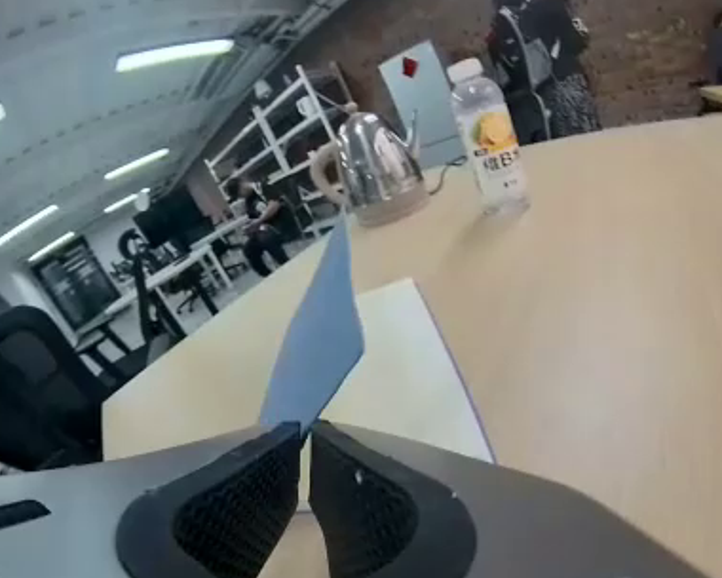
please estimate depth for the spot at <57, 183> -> 276.4 cm
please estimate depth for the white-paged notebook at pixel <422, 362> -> 20.5 cm
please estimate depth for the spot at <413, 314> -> 25.9 cm
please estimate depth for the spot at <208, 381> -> 28.9 cm
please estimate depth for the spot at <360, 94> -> 307.8 cm
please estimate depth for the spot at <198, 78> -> 293.9 cm
